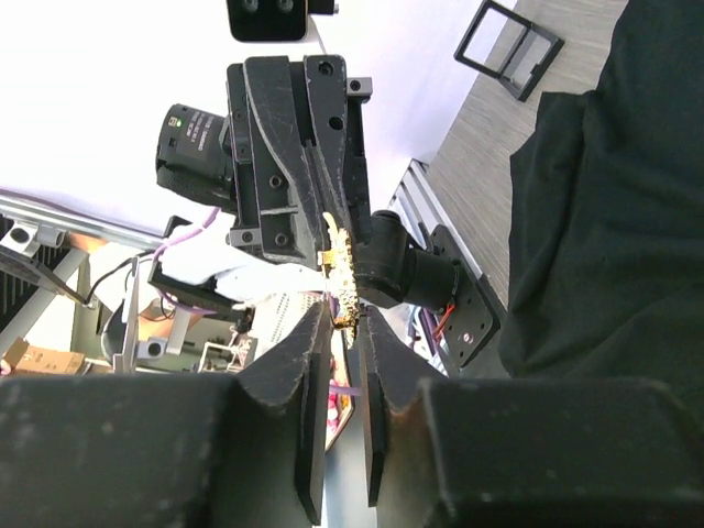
In terms of distance to the camera, between the brooch at (342, 281) and point (108, 205) the larger belongs to point (108, 205).
Depth-wise, of point (666, 153) and point (64, 108), the nearer is point (666, 153).
The real-world distance between the brooch at (342, 281) and point (108, 205) is approximately 70.6 cm.
Behind point (246, 144), at a greater camera distance, sits point (669, 133), by 6.8 cm.
Seen from the camera, of point (552, 84) and point (383, 448) the further one is point (552, 84).
The distance from point (666, 153) to point (383, 448) is 33.0 cm.
